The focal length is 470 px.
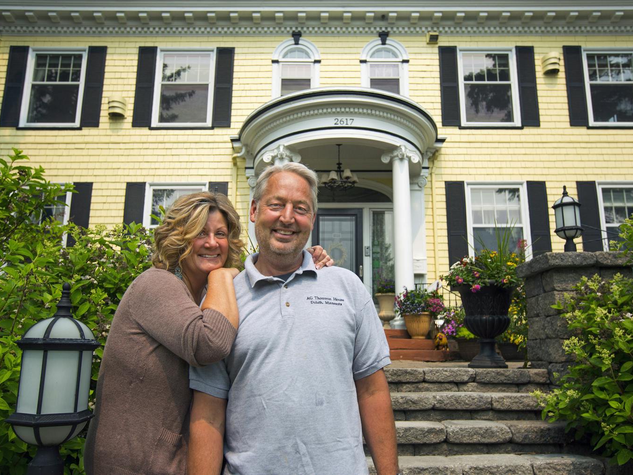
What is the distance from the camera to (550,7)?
31.1 ft

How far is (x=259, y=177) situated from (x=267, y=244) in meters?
0.30

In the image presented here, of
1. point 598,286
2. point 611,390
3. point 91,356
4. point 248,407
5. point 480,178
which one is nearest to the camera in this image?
point 248,407

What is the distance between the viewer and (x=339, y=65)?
9.70 meters

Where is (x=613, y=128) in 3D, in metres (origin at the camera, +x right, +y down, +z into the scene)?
(6.00, -2.20, 9.39)

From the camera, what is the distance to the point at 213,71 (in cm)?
985

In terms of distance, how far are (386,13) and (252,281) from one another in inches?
372

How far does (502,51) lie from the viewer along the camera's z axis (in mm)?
9815

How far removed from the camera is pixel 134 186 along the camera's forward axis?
9332mm

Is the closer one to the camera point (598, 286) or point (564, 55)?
point (598, 286)

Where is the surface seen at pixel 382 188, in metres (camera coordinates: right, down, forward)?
(1.37, -1.01, 9.63)

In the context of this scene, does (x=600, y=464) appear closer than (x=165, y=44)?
Yes

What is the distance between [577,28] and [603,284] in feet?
27.3

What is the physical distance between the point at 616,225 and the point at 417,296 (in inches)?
187

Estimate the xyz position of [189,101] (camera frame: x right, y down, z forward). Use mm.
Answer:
(-2664, -2855, 9846)

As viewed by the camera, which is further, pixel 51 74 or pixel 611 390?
pixel 51 74

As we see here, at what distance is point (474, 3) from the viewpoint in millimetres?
9517

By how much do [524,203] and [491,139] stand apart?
1.43 metres

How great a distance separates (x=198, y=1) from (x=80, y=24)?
2599 mm

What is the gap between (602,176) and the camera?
9220mm

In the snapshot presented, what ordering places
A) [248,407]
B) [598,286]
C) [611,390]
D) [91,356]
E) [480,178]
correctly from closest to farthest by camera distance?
[248,407], [91,356], [611,390], [598,286], [480,178]

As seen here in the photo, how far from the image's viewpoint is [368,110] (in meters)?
7.83

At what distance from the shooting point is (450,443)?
3.51 m
